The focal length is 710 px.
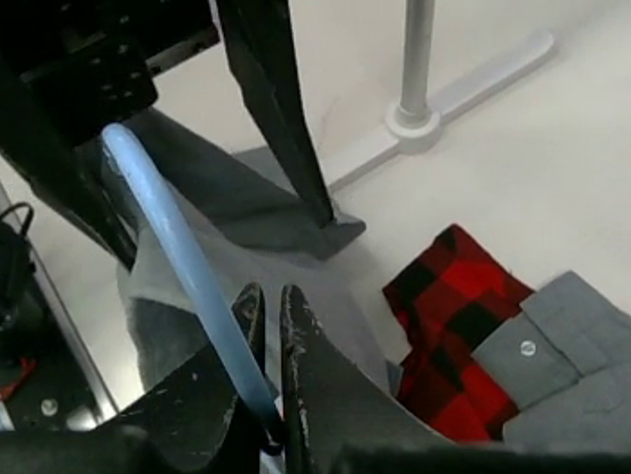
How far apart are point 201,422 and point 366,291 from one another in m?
0.570

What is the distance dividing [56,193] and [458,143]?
1.840 ft

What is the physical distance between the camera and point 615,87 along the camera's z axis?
73.8cm

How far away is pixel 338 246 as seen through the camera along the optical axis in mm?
635

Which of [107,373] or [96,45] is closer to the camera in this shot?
[96,45]

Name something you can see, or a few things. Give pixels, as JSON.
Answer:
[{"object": "thin light-blue wire hanger", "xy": [186, 269]}]

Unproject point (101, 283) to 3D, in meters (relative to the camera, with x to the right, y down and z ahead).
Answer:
(-0.206, 0.045, 0.675)

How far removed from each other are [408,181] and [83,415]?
370 mm

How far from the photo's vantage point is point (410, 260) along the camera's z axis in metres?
0.658

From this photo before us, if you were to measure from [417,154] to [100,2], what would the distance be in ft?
1.769

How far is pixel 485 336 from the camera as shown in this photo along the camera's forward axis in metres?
0.586

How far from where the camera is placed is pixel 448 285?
0.631 m

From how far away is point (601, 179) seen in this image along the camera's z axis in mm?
684

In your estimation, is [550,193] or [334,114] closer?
[550,193]

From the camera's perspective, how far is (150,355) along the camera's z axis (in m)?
0.201

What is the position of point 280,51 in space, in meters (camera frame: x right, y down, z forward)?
(-0.011, -0.059, 0.223)

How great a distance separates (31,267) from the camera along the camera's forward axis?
596 mm

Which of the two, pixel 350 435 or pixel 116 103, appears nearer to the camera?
pixel 350 435
